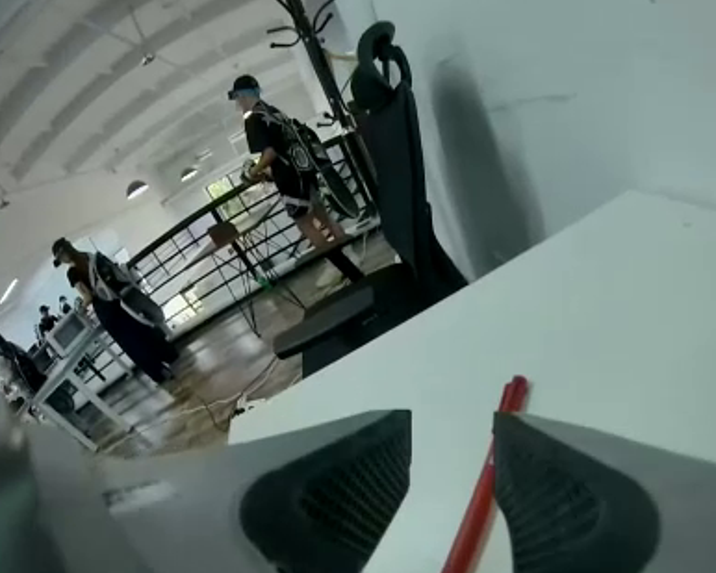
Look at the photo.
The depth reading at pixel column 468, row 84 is 585 millimeters.
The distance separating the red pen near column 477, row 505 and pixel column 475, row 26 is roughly 786 millimeters.
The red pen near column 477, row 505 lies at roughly 133 millimeters from the camera.
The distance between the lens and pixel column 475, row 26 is 436 millimeters.
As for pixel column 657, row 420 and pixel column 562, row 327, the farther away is pixel column 562, row 327.
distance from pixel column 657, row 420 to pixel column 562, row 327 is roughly 107 millimeters
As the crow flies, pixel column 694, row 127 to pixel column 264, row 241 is 3212 millimeters.
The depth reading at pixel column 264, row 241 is 3033 millimeters.
